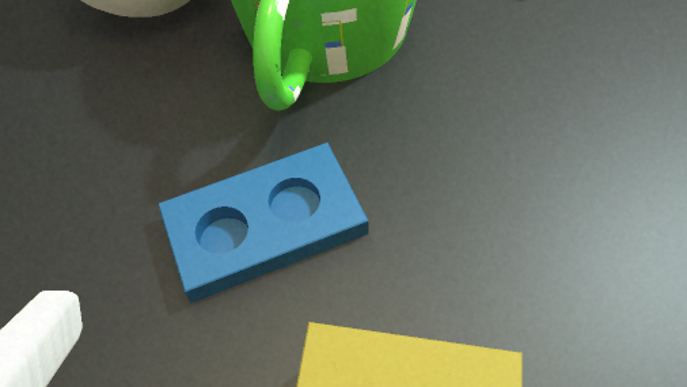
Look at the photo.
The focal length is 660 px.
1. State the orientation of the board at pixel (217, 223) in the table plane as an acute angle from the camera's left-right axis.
23 deg.
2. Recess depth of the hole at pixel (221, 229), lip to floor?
9 millimetres.
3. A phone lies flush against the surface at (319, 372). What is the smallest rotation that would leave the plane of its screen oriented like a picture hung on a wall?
90 deg.
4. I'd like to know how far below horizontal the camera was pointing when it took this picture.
58 deg.
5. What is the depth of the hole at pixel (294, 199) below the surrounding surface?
7 millimetres.
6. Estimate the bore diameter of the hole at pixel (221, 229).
20 millimetres.
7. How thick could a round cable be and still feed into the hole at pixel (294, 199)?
20 millimetres.
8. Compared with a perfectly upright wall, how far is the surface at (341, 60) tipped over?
9 deg.
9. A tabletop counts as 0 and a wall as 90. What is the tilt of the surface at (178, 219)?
0 deg.
